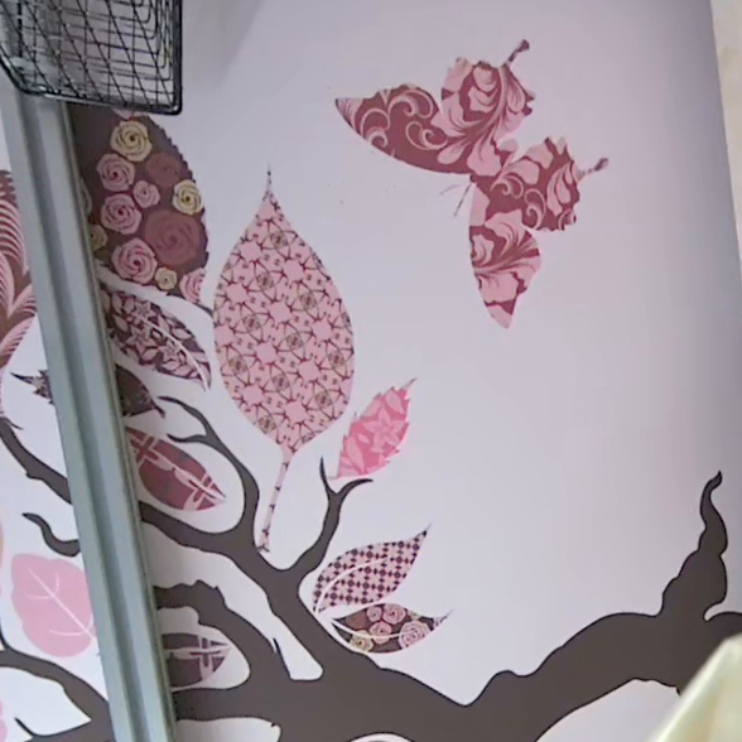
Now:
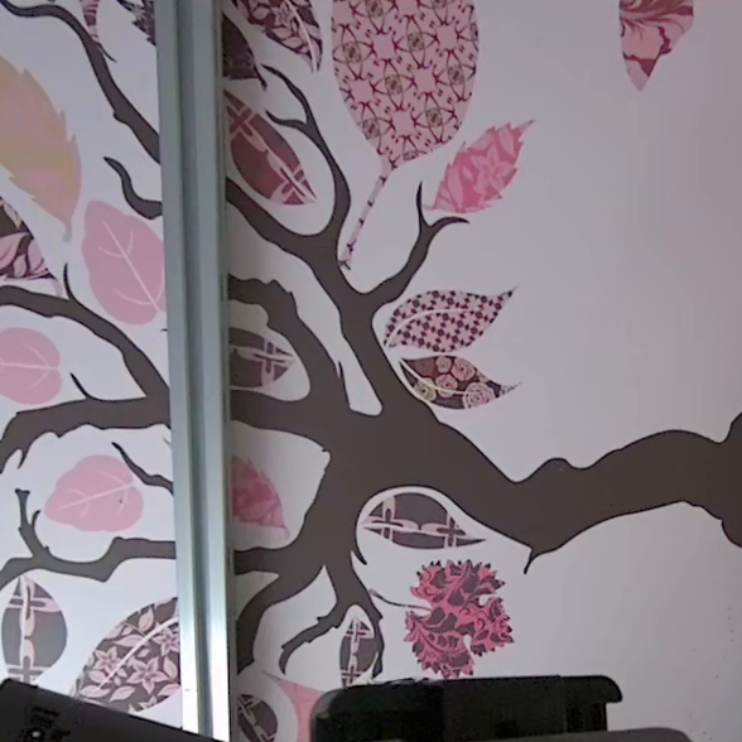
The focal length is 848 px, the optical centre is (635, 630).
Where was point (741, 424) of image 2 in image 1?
[672, 592]
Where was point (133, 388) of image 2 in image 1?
[77, 715]
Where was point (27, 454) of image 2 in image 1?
out of view
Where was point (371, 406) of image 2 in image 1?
[311, 671]
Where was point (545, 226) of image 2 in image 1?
[445, 466]
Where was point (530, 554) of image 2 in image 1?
out of view
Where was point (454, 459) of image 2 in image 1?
[402, 699]
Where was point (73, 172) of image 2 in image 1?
out of view
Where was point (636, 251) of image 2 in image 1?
[534, 466]
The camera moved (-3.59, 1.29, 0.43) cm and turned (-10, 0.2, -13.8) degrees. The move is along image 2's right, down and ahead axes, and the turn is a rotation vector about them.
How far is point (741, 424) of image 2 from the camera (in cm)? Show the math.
In image 1: (672, 592)
Lens distortion: small, but non-square pixels can throw off triangulation
Depth ≈ 64.8 cm
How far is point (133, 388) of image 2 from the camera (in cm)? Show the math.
In image 1: (77, 715)
Lens distortion: small, but non-square pixels can throw off triangulation
Depth ≈ 53.7 cm
